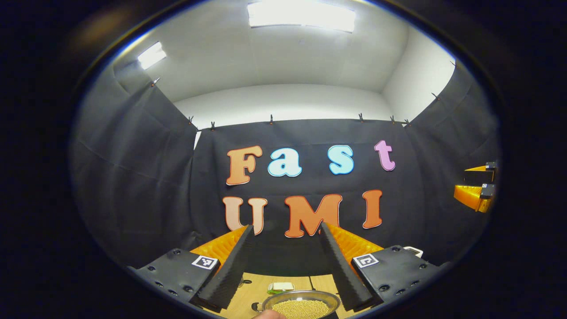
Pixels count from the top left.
ok so the point at x=264, y=138 and the point at x=349, y=198, which one is further away from the camera in this shot
Use a full sentence. Answer: Comparing the point at x=349, y=198 and the point at x=264, y=138, the more distant object is the point at x=264, y=138.
How much distance separates the camera from the point at x=355, y=69? Use a full sentence. Answer: The camera sees the point at x=355, y=69 at a depth of 157.0cm.
Quick one: depth of the point at x=304, y=103? Answer in a sentence. Answer: The camera's distance to the point at x=304, y=103 comes out to 195.5cm.
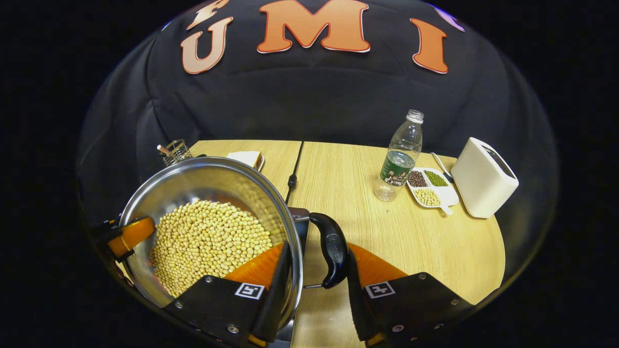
ok so the point at x=175, y=168 and the point at x=420, y=242, which one is further away from the camera in this shot
Use a full sentence. Answer: Comparing the point at x=420, y=242 and the point at x=175, y=168, the more distant object is the point at x=420, y=242.
How much distance separates the camera from the point at x=337, y=116? Use a full sentence. Answer: The camera sees the point at x=337, y=116 at a depth of 56.3cm.
Quick one: depth of the point at x=333, y=129? Answer in a sentence. Answer: The camera's distance to the point at x=333, y=129 comes out to 60.1cm.
